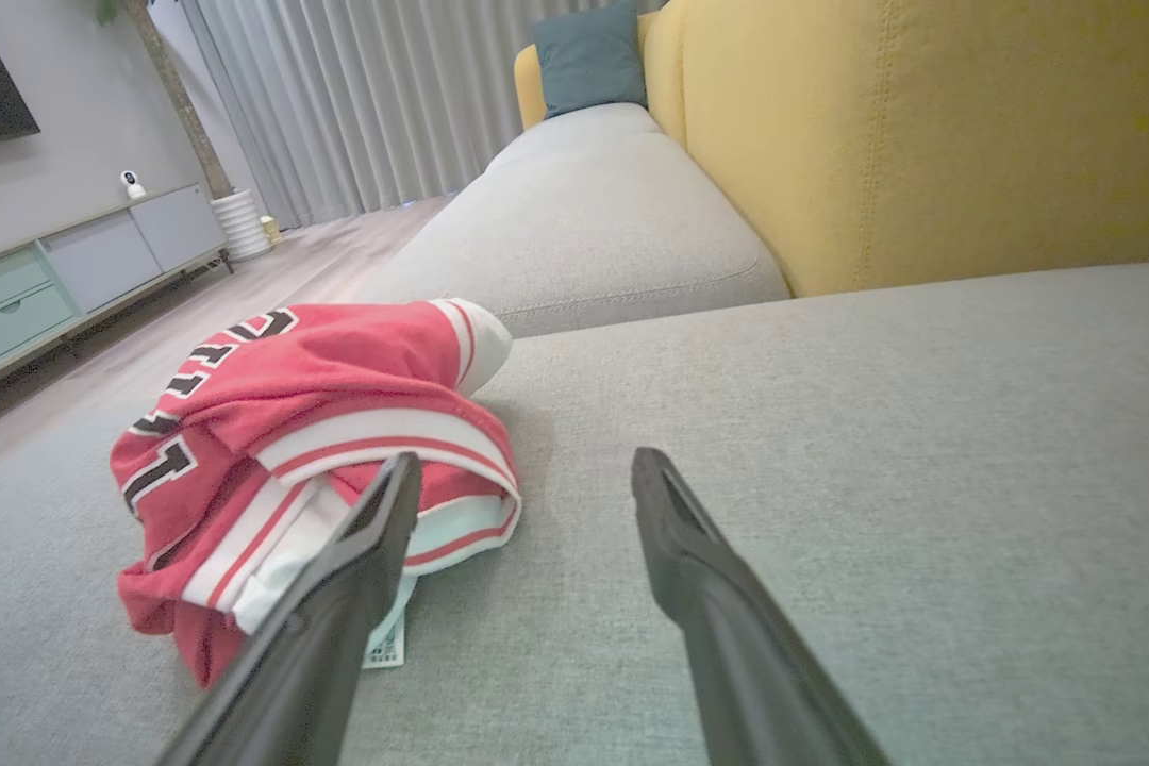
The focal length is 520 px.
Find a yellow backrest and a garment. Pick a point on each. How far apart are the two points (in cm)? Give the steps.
Yellow backrest: pixel (933, 129), depth ≈ 38.4 cm
Garment: pixel (305, 448), depth ≈ 17.1 cm
Difference in the image plane ≈ 45.0 cm
Depth difference = 38.4 − 17.1 = 21.3 cm
Total distance = √(difference in the image plane² + depth difference²) = √(45.0² + 21.3²) = 49.8 cm
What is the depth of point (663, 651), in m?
0.164
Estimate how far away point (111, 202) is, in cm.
258.6
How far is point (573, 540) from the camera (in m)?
0.207
